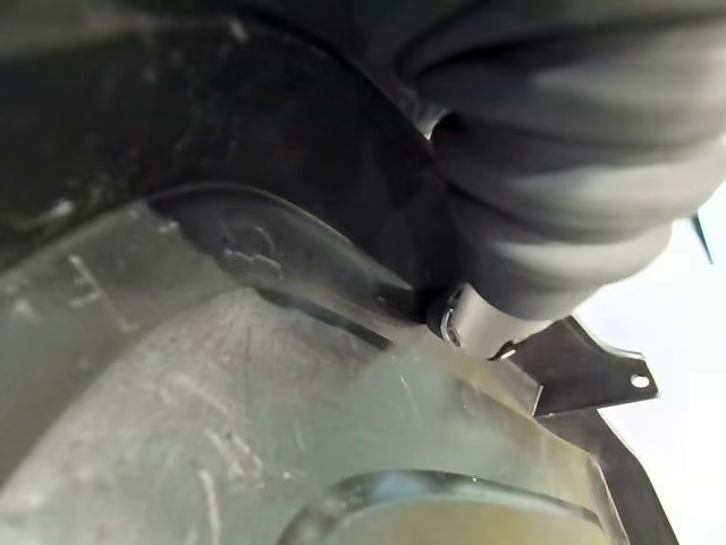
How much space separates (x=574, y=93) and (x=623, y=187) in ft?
0.137

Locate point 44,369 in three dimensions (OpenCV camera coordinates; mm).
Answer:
(-142, 33, 156)

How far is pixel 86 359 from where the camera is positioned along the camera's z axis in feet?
0.545

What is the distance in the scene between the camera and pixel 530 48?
106 millimetres

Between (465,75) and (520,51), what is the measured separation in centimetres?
2.0

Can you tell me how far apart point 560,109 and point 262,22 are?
13.9 centimetres

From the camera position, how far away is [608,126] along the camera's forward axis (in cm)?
10.8

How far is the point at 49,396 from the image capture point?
0.501 feet

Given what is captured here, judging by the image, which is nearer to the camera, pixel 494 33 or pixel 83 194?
pixel 494 33

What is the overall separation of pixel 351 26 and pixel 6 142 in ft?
0.491

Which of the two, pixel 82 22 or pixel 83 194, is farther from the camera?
pixel 83 194

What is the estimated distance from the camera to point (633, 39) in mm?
91

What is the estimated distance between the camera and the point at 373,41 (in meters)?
0.150

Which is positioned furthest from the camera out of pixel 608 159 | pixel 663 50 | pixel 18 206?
pixel 18 206

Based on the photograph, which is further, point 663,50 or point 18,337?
point 18,337

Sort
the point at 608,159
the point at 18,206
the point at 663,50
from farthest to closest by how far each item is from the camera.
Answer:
the point at 18,206 → the point at 608,159 → the point at 663,50

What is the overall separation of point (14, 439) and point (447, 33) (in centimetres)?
22.0

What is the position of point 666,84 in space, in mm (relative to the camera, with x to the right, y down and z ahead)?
(80, -57, 95)

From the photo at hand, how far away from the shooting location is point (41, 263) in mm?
170

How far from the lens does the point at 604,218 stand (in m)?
0.133

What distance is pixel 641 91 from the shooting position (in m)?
0.098

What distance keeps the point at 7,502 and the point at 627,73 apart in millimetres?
250

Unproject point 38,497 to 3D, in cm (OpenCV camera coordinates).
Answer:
(-13.1, 8.0, 13.9)
